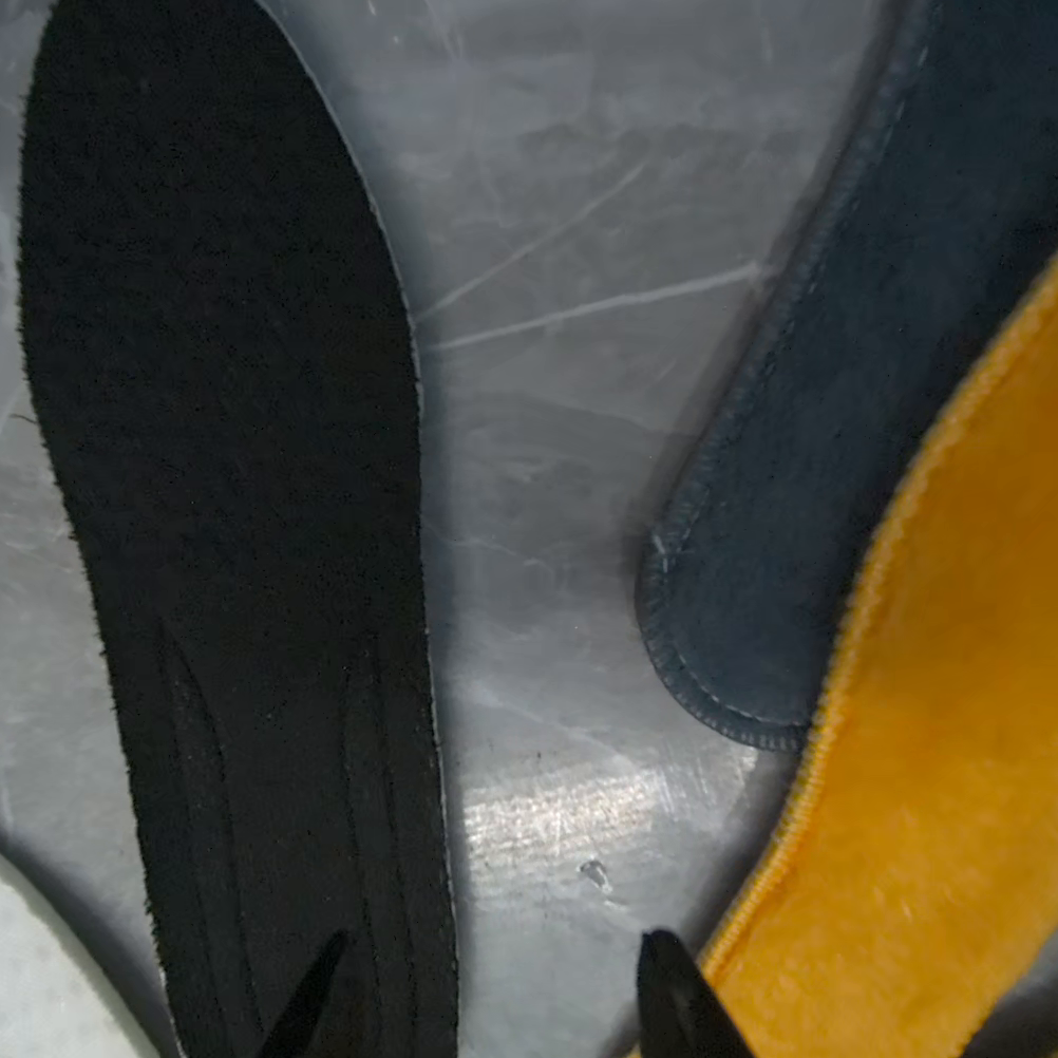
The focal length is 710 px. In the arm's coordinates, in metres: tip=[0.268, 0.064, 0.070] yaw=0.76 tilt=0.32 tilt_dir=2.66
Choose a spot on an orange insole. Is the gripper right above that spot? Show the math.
Orange insole: pixel (1044, 564)
Where the gripper would land: (538, 764)
Gap right in the image ≈ 0.094 m
Gap up in the image ≈ 0.046 m
Image right, in the arm's axes = (cos(yaw), sin(yaw)) = (cos(0.76), sin(0.76)) = (0.725, 0.689)
Image up, in the arm's axes = (-sin(yaw), cos(yaw)) = (-0.689, 0.725)
Move = gap right · image right + gap up · image up = 0.094 · (0.725, 0.689) + 0.046 · (-0.689, 0.725) = (0.036, 0.098) m
New position = tip + move = (0.268, 0.064) + (0.036, 0.098) = (0.304, 0.162) m
Distance to move = √(0.036² + 0.098²) = 0.104 m
Lined up (within 0.02 m)? 0.104 ≥ 0.02, so no
